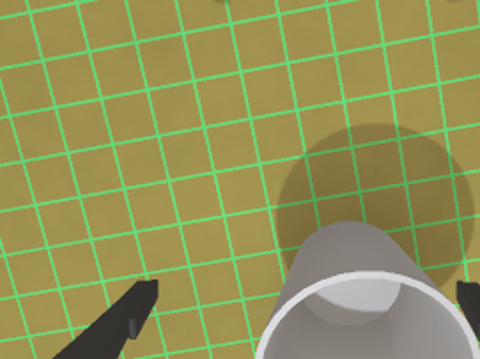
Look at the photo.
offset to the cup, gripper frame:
0.031 meters right, 0.100 meters down and 0.141 meters forward
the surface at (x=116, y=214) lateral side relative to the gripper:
left
